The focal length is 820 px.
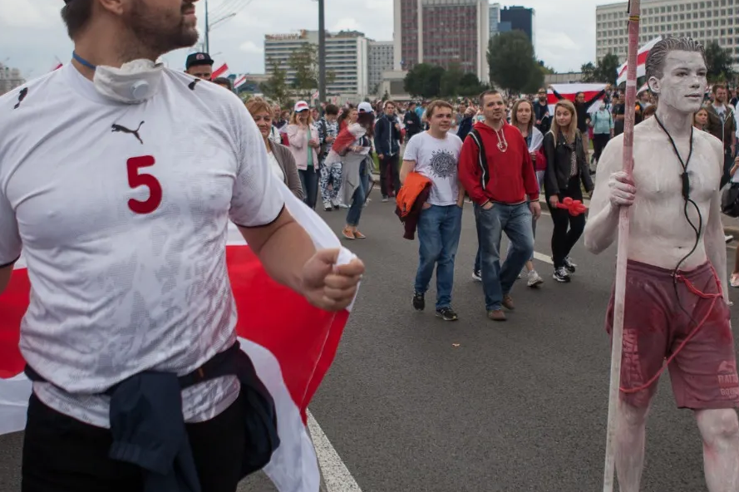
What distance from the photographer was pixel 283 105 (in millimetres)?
44122

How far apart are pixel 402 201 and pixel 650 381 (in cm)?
420

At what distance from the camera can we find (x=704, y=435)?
10.6ft

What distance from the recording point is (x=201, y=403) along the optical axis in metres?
1.95

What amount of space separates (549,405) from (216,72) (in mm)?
15850

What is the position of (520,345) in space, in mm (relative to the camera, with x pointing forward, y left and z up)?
(6480, -1197, -779)

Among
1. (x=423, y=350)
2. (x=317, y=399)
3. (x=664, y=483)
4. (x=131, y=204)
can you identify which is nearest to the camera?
(x=131, y=204)

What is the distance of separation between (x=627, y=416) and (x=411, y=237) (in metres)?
4.26

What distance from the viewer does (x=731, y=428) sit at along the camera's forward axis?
10.4 ft

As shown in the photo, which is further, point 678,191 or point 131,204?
point 678,191

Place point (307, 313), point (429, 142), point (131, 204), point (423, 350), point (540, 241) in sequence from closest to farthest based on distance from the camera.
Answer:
point (131, 204) < point (307, 313) < point (423, 350) < point (429, 142) < point (540, 241)

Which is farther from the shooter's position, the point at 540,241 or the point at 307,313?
the point at 540,241

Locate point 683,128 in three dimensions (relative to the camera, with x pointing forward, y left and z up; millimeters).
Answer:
(3456, -1362, 509)

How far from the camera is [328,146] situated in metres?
18.3

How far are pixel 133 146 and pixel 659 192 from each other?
7.65 feet

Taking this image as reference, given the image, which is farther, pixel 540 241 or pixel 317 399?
pixel 540 241

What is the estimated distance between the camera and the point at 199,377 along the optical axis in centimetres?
195

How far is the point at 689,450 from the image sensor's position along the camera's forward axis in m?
4.39

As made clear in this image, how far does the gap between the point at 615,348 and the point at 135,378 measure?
7.03ft

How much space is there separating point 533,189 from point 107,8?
20.1ft

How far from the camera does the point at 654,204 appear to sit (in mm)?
3440

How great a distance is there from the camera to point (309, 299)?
2101mm

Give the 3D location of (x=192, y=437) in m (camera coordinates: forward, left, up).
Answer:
(1.95, 0.41, -0.44)
